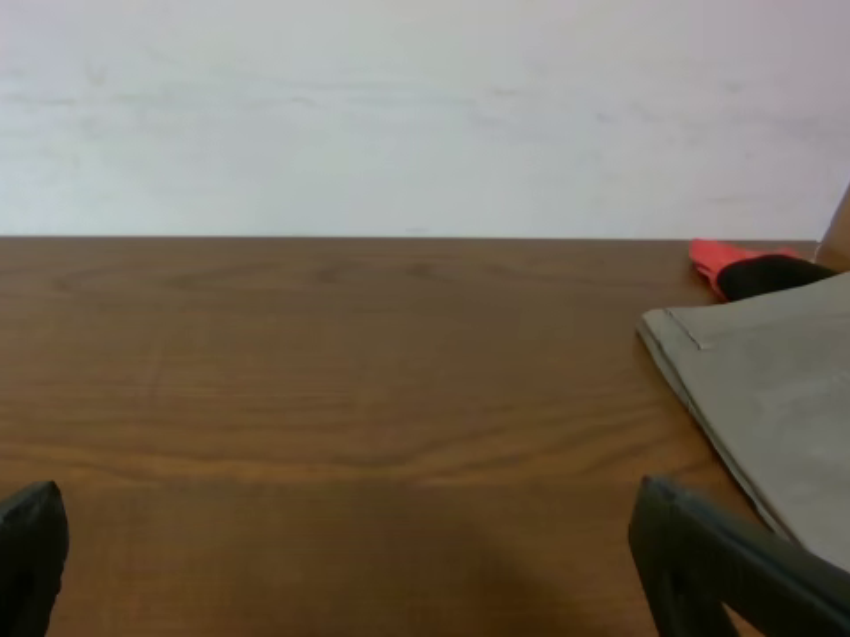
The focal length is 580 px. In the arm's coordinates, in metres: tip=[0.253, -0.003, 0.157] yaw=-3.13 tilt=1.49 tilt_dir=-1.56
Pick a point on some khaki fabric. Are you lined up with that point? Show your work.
Khaki fabric: at (787, 363)
Going straight down, the gripper lands: below the image
Error right in the image ~ 0.297 m
Error up in the image ~ 0.258 m
Image right, in the arm's axes = (cos(yaw), sin(yaw)) = (cos(-3.13), sin(-3.13)) = (-1.000, -0.012)
Image up, in the arm's axes = (-sin(yaw), cos(yaw)) = (0.012, -1.000)
Move = error right * image right + error up * image up = 0.297 * (-1.000, -0.012) + 0.258 * (0.012, -1.000) = (-0.294, -0.262) m
New position = tip + move = (0.253, -0.003) + (-0.294, -0.262) = (-0.041, -0.265) m
Length of the move = sqrt((-0.294)**2 + (-0.262)**2) = 0.394 m
Lined up (within 0.02 m)? 0.394 >= 0.02, so no
